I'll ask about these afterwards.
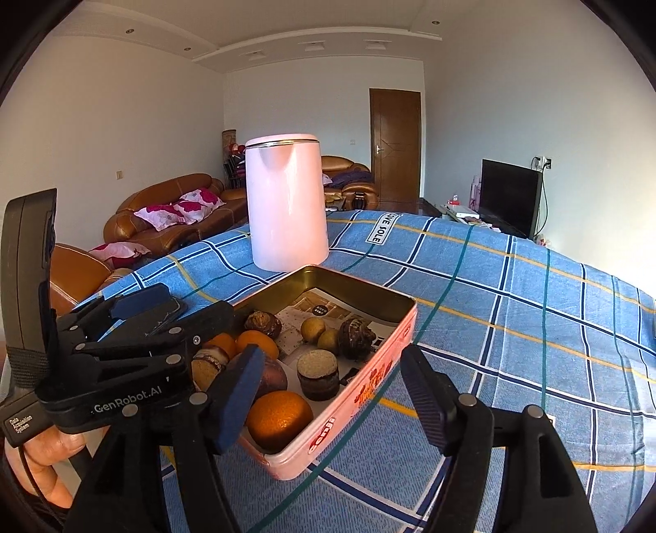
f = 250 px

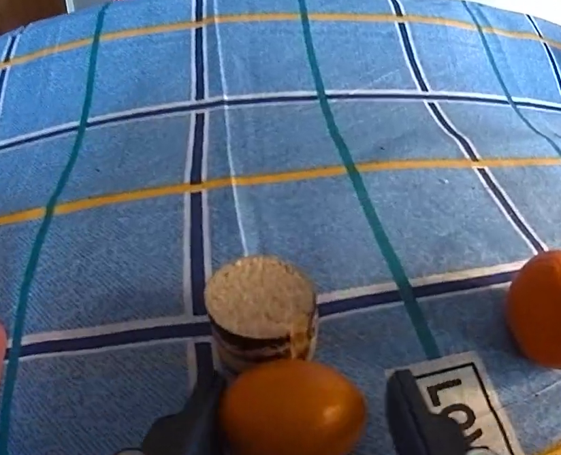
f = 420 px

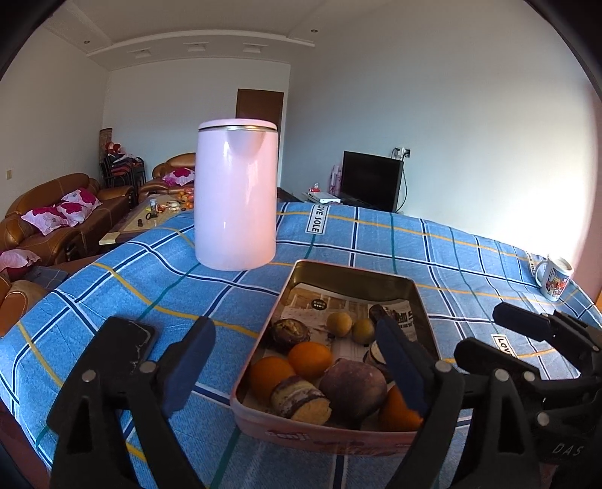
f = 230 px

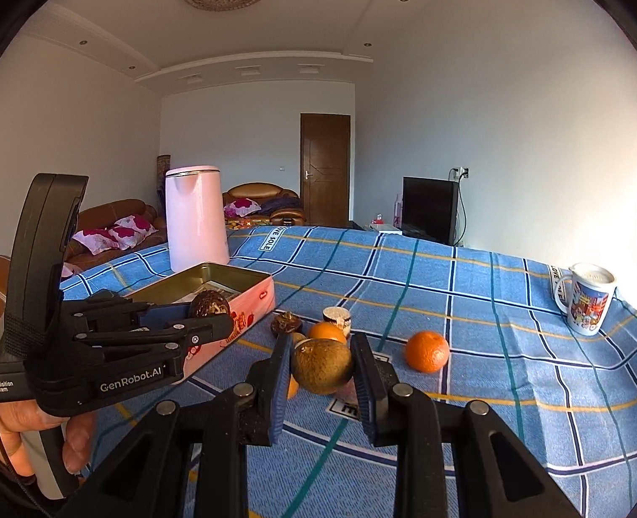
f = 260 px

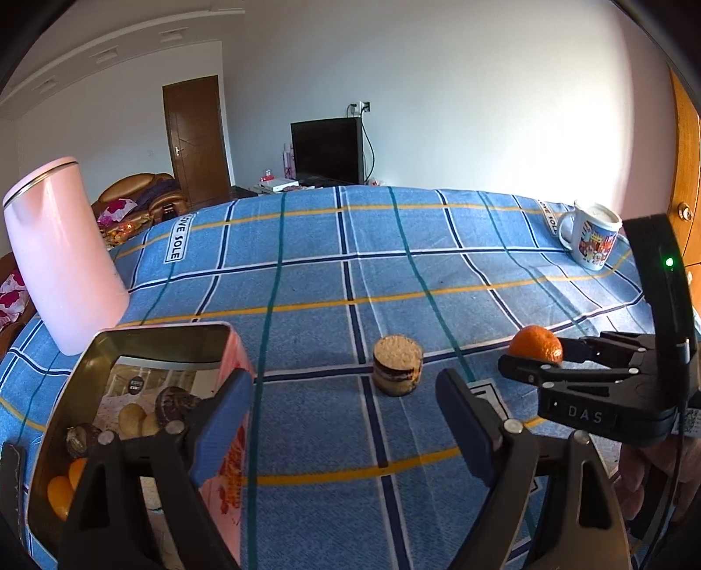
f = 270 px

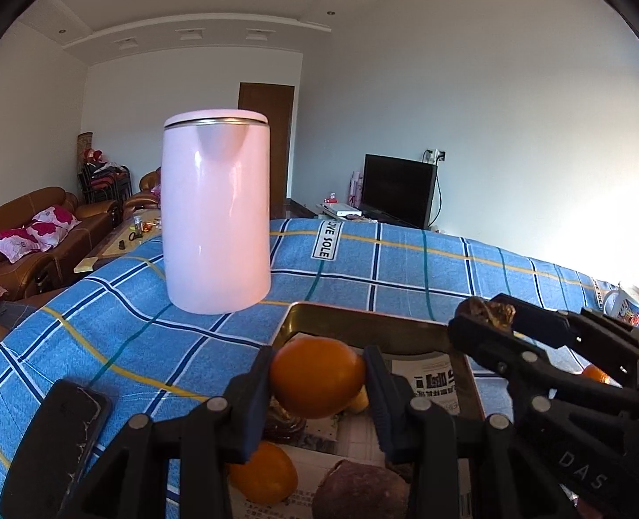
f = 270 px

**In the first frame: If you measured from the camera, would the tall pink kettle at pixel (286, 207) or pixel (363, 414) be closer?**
Pixel (363, 414)

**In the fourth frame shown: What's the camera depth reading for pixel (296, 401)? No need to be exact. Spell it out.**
Twenty centimetres

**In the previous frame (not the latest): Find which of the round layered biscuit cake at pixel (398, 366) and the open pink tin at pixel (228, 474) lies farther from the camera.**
The round layered biscuit cake

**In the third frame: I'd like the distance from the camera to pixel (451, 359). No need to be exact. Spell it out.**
Nineteen centimetres

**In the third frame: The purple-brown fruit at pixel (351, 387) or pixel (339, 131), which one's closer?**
The purple-brown fruit at pixel (351, 387)

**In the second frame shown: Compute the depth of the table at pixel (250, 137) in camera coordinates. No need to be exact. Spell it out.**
Twenty-three centimetres

